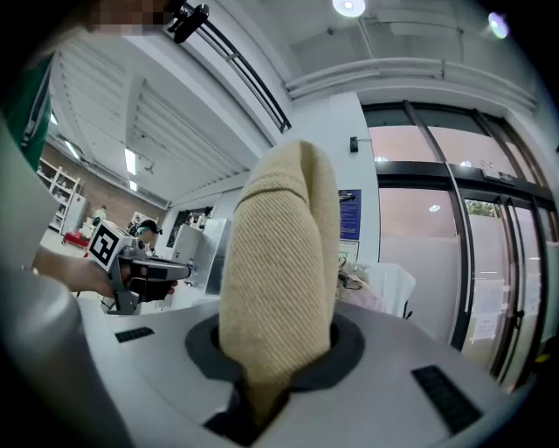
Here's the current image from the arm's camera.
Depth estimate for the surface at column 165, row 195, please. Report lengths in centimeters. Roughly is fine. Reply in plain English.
The surface at column 165, row 195 appears at a camera distance of 380 cm.
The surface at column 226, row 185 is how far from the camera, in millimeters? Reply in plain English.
From where the picture was taken, the surface at column 226, row 185 is about 2113 mm away.
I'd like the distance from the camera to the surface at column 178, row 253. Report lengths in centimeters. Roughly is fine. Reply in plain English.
The depth of the surface at column 178, row 253 is 103 cm.
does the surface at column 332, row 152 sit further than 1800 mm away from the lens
no
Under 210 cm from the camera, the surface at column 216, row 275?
yes
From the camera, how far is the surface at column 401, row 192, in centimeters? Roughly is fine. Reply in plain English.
The camera sees the surface at column 401, row 192 at a depth of 109 cm.
